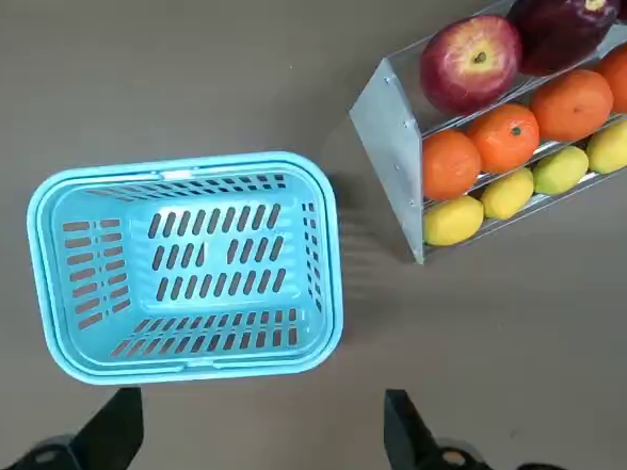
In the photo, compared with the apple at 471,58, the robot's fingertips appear lower.
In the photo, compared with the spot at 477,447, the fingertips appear higher.
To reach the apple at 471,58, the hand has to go right.
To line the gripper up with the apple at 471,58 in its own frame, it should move 0.152m right and 0.190m up.
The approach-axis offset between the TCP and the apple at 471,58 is 0.199m.
